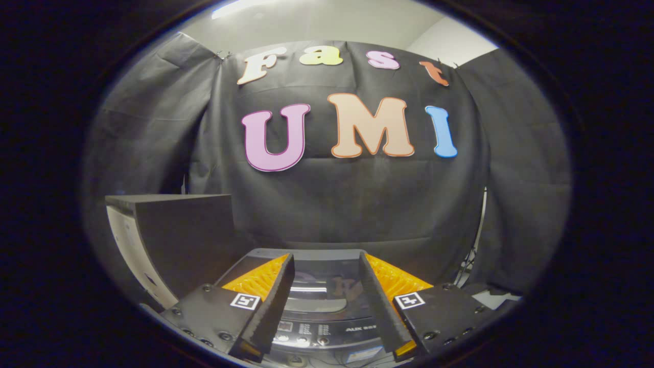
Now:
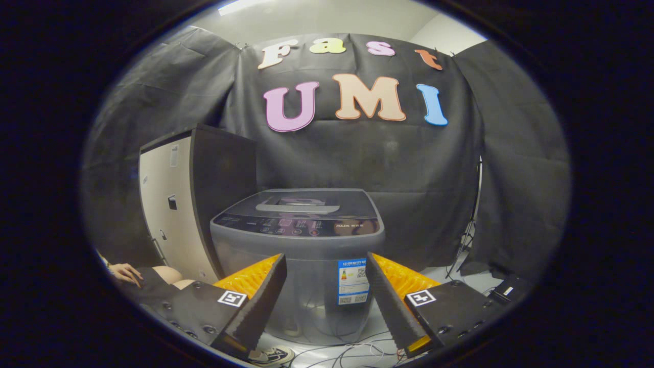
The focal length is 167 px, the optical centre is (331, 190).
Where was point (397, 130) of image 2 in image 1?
[404, 168]
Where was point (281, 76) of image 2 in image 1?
[263, 95]
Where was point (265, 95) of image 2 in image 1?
[244, 120]
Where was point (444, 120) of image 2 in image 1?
[454, 151]
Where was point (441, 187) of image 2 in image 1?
[445, 226]
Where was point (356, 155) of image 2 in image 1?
[357, 202]
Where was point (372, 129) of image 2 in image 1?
[375, 168]
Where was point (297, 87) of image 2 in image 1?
[283, 111]
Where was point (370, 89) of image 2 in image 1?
[373, 114]
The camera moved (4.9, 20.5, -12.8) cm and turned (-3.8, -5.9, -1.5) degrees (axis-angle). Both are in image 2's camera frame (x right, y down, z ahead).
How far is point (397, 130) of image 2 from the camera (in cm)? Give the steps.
Match in image 1: (404, 168)
Lens distortion: too large to triangulate
Depth ≈ 73.5 cm
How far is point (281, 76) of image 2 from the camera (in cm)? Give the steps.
Match in image 1: (263, 95)
Lens distortion: too large to triangulate
Depth ≈ 69.2 cm
